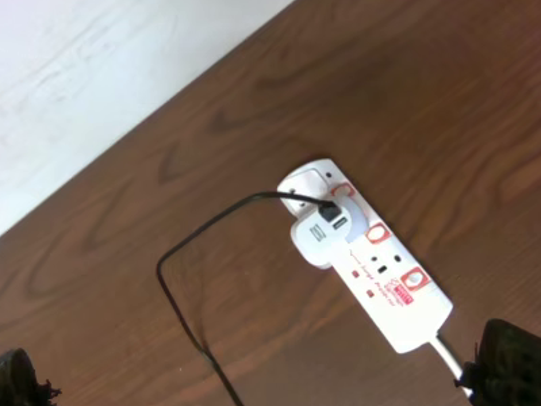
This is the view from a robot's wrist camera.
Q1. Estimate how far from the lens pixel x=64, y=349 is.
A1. 20.6 in

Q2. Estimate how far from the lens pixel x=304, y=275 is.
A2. 18.5 in

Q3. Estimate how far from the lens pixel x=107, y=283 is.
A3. 21.1 in

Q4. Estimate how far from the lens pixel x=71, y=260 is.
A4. 22.1 in

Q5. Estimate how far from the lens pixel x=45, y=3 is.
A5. 16.1 in

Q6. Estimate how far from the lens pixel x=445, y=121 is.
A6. 18.9 in

